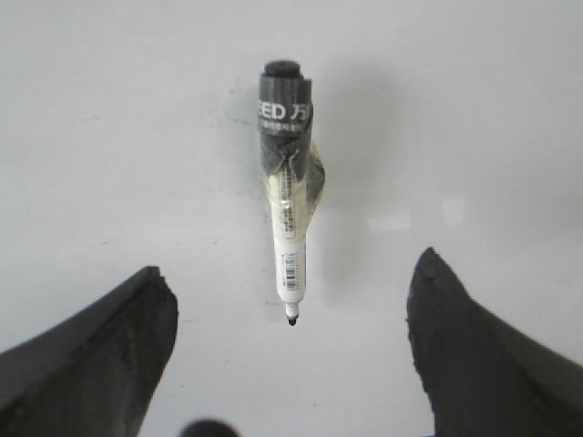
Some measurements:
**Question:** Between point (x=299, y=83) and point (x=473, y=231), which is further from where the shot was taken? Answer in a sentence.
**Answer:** The more distant is point (x=473, y=231).

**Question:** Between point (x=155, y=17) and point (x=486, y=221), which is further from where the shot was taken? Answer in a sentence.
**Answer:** The more distant is point (x=486, y=221).

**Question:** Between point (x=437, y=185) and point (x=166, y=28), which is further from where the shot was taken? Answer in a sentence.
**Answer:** The more distant is point (x=437, y=185).

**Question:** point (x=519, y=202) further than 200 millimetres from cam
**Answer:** Yes

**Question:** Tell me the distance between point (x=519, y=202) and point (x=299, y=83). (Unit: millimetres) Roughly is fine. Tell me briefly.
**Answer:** Approximately 152 millimetres.

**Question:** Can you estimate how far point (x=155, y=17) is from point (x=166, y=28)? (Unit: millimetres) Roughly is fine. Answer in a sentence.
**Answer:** I'd say 5 millimetres.

